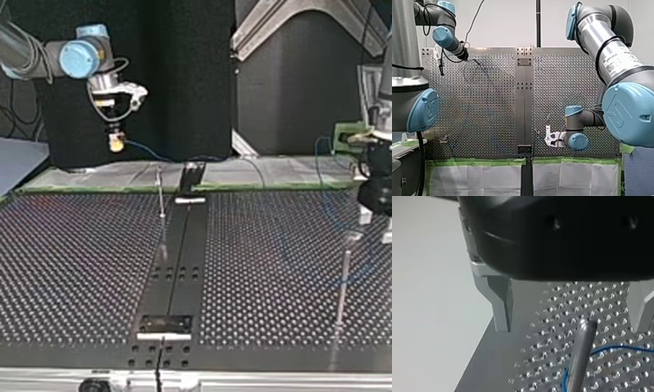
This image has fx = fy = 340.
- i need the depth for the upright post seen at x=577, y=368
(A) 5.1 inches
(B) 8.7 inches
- B
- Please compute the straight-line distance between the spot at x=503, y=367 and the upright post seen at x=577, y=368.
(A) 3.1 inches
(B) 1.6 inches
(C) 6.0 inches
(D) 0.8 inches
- C
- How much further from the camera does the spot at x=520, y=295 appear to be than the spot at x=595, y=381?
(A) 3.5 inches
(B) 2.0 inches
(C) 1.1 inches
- A
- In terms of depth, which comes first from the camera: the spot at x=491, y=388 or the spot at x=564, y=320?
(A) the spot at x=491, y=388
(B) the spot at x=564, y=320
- A
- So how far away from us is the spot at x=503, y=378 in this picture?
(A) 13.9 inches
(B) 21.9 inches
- A
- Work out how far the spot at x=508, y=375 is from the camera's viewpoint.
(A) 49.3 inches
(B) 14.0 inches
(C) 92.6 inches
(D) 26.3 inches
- B
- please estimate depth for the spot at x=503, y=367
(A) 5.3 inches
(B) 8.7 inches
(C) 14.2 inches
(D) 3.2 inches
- C
